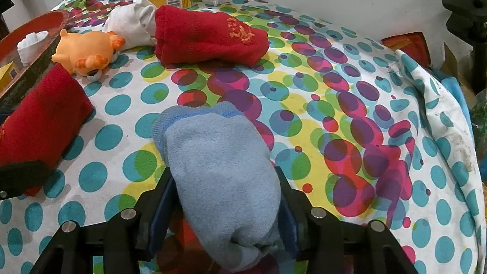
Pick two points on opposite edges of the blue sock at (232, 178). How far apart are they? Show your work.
Actual size ≈ 4.8 cm
Edge pixels: (179, 200), (272, 162)
Size in the image = √((272 - 179)² + (200 - 162)²) = 100 px
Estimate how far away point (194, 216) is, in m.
0.09
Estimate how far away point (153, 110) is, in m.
0.16
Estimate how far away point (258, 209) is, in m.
0.08
